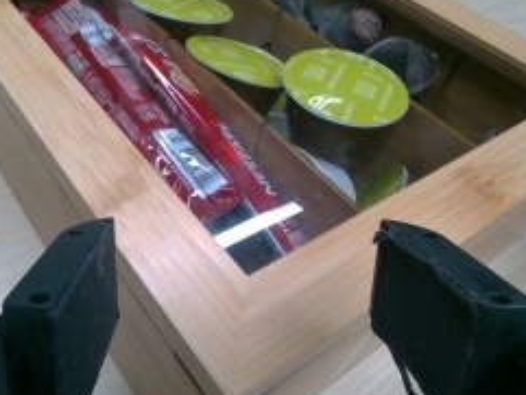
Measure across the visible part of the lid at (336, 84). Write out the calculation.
True size ≈ 5.3 cm
Opposite edges: (284, 67), (406, 108)
Size in the image = sqrt((406 - 284)^2 + (108 - 67)^2) = 129 px
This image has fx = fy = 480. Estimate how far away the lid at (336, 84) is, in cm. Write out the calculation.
Distance = focal length * true size / size in the image = 480 * 5.3 / 129 = 19.7 cm
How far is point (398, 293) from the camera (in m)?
0.090
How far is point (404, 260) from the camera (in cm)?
8.7
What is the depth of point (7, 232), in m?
0.228
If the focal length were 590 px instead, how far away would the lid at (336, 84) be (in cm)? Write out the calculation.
Distance = focal length * true size / size in the image = 590 * 5.3 / 129 = 24.2 cm
